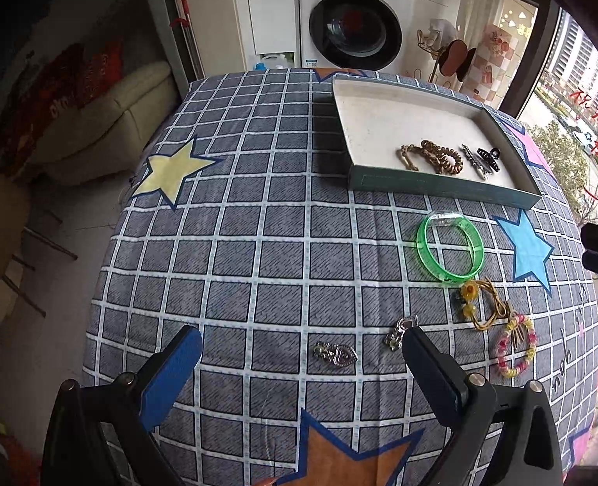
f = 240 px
camera depth of point (218, 207) (centimeters) = 24
3D dist point (127, 348) to point (325, 313) (centimeters) = 19
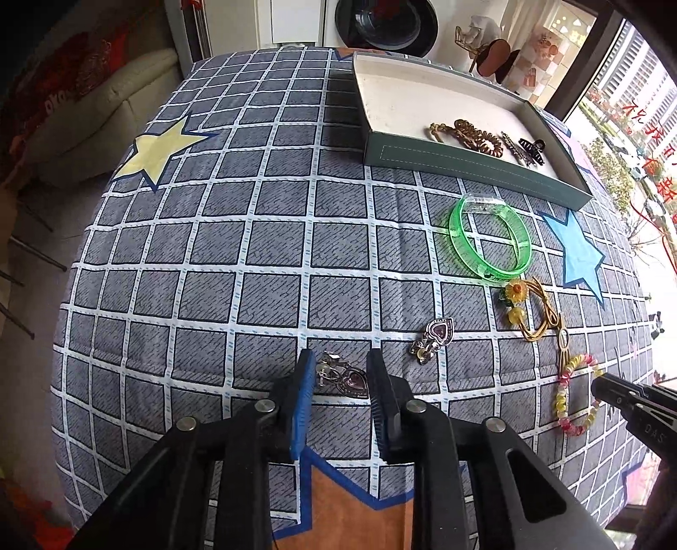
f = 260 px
camera depth of point (282, 287) (centimeters) = 16
3D dist point (288, 473) to point (327, 404) (centimeters) = 5
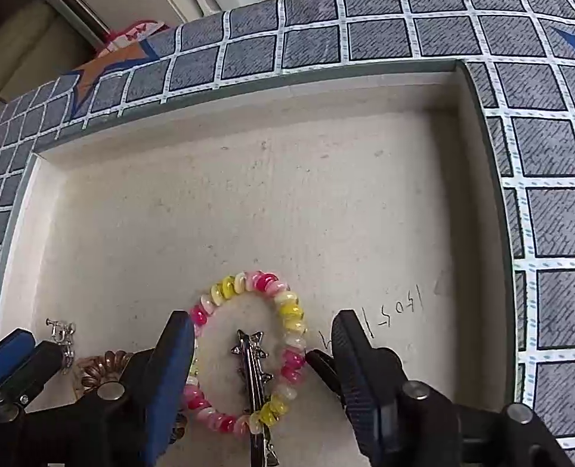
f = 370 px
camera depth of point (201, 220) (centimeters) = 19
3D dist point (155, 318) to point (537, 271) (centimeters) = 19
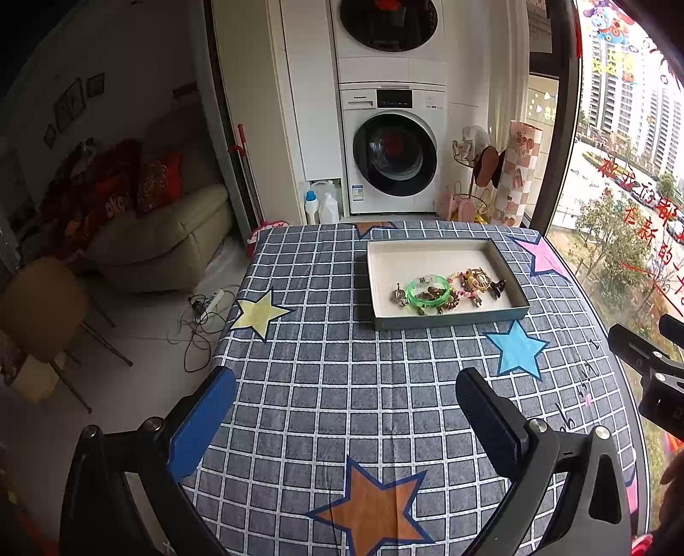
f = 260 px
camera depth of point (154, 281) (centimeters) = 115
3D dist point (377, 451) to point (299, 102) (centimeters) = 158
